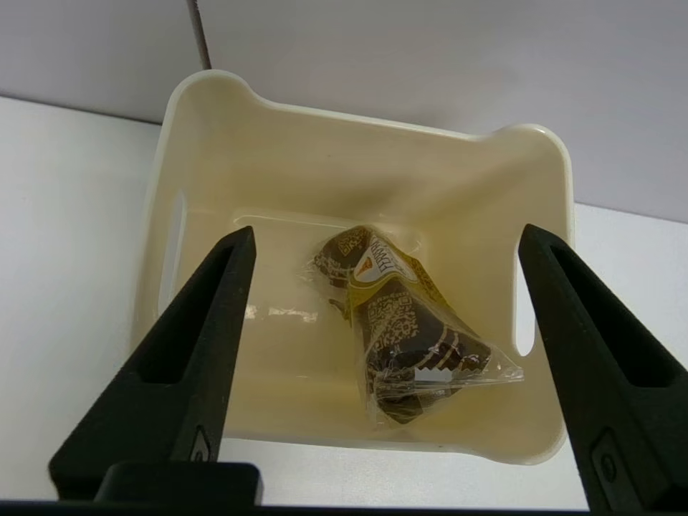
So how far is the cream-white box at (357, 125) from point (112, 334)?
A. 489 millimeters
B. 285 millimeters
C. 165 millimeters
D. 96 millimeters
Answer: C.
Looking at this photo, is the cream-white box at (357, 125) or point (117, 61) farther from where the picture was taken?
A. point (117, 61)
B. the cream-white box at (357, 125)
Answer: A.
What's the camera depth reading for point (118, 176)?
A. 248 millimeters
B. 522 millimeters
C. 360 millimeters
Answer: A.
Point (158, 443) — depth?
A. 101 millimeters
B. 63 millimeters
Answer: B.
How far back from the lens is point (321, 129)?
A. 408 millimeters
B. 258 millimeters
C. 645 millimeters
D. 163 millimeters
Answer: D.
